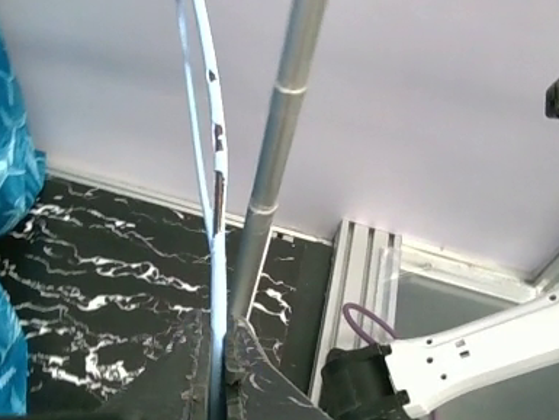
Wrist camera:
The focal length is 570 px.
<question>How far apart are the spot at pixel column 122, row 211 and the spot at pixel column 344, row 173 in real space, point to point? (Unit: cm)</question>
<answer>30.6 cm</answer>
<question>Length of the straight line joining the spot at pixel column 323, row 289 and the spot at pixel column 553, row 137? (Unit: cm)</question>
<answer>32.4 cm</answer>
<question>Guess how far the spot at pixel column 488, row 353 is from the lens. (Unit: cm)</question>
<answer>49.2 cm</answer>
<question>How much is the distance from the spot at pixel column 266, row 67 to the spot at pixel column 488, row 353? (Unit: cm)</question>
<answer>39.3 cm</answer>
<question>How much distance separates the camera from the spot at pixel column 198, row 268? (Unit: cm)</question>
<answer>73.3 cm</answer>
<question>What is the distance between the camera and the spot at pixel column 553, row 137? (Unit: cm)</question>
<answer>67.2 cm</answer>
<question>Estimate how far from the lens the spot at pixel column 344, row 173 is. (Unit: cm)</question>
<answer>77.1 cm</answer>
